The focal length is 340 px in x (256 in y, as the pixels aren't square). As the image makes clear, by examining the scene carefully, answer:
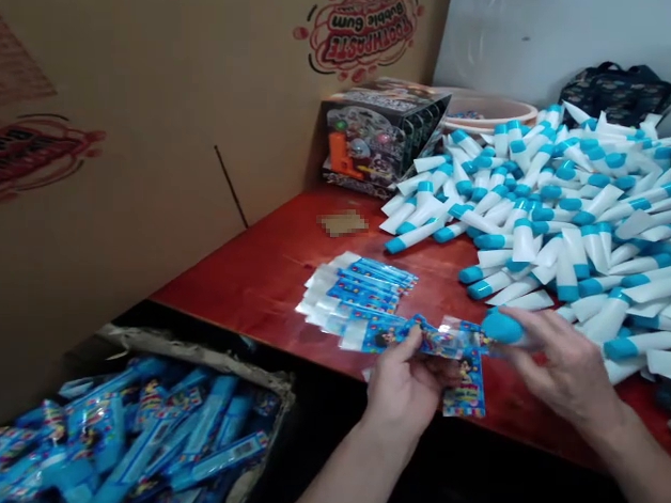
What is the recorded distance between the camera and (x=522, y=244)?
1.428ft

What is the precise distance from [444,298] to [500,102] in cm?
73.2

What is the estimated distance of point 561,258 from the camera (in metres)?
0.416

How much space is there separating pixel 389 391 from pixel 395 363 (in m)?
0.030

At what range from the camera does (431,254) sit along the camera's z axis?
517mm

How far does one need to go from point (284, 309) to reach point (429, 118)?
46.6 cm

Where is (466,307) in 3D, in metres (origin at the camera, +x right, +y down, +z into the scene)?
(0.175, 0.102, 0.439)

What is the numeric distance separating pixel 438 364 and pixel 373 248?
0.242 metres

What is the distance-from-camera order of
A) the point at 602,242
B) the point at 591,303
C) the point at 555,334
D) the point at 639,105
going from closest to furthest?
the point at 555,334 → the point at 591,303 → the point at 602,242 → the point at 639,105

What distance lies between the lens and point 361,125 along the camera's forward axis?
518 mm

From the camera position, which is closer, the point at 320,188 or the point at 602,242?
the point at 602,242

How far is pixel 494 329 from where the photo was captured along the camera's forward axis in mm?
284

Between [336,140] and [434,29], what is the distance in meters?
0.503

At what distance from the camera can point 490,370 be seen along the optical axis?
38.1 centimetres

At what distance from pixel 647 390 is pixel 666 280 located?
0.578 ft

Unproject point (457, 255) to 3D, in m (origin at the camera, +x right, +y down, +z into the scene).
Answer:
(0.188, 0.011, 0.506)

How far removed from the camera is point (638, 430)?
0.238m

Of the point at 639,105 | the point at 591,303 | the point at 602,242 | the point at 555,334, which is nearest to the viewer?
the point at 555,334

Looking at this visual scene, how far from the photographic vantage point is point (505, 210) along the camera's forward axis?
0.532m

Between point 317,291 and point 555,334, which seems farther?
point 317,291

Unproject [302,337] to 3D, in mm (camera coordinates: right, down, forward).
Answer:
(-33, 132, 440)

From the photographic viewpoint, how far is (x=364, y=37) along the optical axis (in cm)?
50.9

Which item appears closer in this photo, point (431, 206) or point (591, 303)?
point (591, 303)
